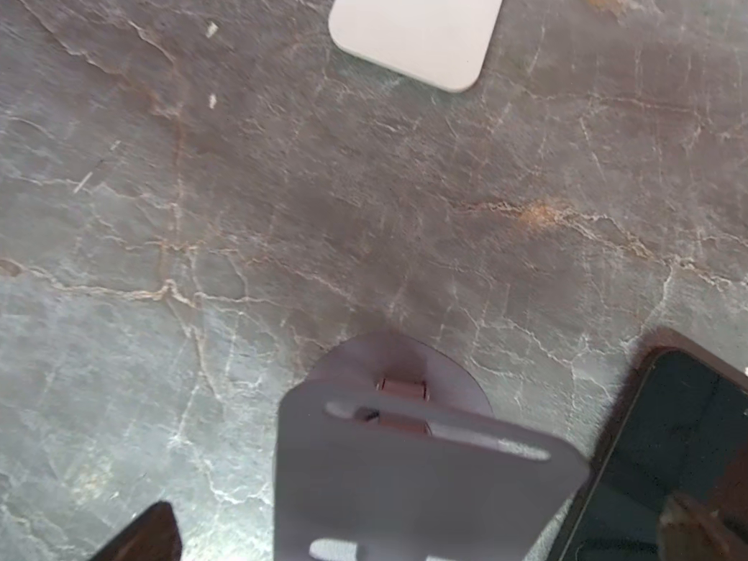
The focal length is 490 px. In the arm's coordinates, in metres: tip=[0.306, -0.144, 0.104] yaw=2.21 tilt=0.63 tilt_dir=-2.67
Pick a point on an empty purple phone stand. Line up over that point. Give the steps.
Empty purple phone stand: at (408, 508)
Spot straight below the gripper: (417, 511)
Gap right in the picture ≈ -0.002 m
Gap up in the picture ≈ -0.001 m
Picture right, in the arm's axes = (cos(yaw), sin(yaw)) = (cos(2.21), sin(2.21)) = (-0.597, 0.803)
Picture up, in the arm's axes = (-sin(yaw), cos(yaw)) = (-0.803, -0.597)
Move = gap right × picture right + gap up × picture up = -0.002 × (-0.597, 0.803) + (-0.001) × (-0.803, -0.597) = (0.002, -0.001) m
New position = tip + move = (0.306, -0.144) + (0.002, -0.001) = (0.308, -0.145) m
Distance to move = √(0.002² + (-0.001)²) = 0.002 m
Already lined up (within 0.02 m)? 0.002 < 0.02, so yes
